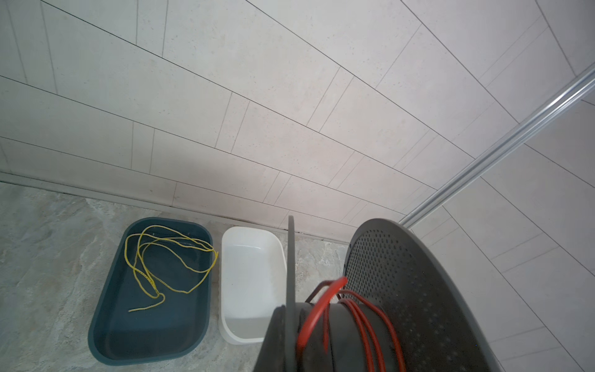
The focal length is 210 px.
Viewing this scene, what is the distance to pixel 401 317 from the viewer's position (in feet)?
0.346

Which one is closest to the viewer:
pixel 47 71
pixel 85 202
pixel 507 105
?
pixel 47 71

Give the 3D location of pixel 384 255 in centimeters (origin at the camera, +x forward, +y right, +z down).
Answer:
(12.8, 6.0, 3.3)

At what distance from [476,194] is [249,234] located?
0.708 m

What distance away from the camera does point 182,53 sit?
1.161ft

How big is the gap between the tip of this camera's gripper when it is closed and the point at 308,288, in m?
0.540

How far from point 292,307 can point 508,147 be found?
32.79 inches

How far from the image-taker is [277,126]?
0.473 meters

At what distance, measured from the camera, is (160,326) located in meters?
0.380

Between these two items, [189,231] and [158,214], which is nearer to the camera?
[189,231]

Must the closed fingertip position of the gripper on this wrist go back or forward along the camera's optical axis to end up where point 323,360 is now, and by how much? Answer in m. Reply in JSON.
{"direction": "back", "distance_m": 0.033}

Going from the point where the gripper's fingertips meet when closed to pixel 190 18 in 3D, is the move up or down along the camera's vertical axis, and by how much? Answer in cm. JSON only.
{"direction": "up", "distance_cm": 31.5}

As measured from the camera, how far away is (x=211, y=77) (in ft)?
1.266

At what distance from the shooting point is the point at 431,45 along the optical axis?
0.407 m

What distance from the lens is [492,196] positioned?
0.617 m

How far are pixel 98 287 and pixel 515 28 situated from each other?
3.000ft

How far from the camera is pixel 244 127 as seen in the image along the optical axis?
0.462 m

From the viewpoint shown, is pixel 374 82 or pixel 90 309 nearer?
pixel 90 309

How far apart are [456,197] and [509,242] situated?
17.5 centimetres

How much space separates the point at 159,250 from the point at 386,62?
60.4 centimetres

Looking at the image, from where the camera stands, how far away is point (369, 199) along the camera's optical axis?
2.316 ft

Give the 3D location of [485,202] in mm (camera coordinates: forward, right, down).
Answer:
(628, 600, 11)

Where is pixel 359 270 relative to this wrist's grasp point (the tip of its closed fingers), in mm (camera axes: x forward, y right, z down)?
(62, 55, 0)

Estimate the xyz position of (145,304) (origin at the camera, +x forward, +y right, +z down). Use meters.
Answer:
(0.390, -0.265, 0.186)

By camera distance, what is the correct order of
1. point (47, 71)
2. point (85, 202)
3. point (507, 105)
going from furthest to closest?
point (507, 105) → point (85, 202) → point (47, 71)

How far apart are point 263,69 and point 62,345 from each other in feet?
1.745

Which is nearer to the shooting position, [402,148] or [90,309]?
[90,309]
